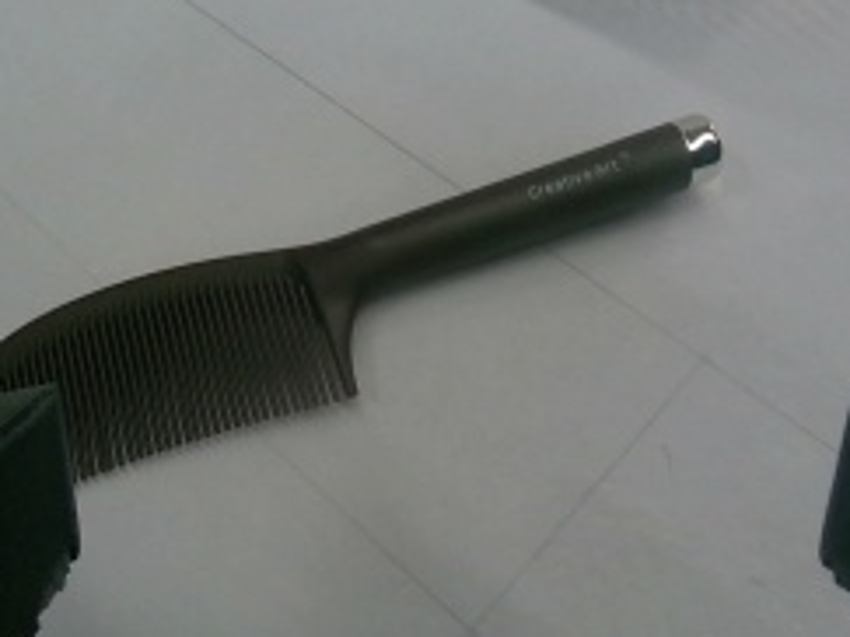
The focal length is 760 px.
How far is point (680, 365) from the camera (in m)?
0.198
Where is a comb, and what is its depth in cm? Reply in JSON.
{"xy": [204, 348], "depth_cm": 20.3}
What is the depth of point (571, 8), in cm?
24.7
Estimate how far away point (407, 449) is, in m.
0.196
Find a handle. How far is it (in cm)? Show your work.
Pixel: (505, 218)
Edges: (326, 279), (719, 143)
Apparent span = √((719 - 326)² + (279 - 143)²) = 416 px
Actual span ≈ 11.1 cm
Depth = focal length · actual span / apparent span = 760 · 11.1 / 416 = 20.3 cm
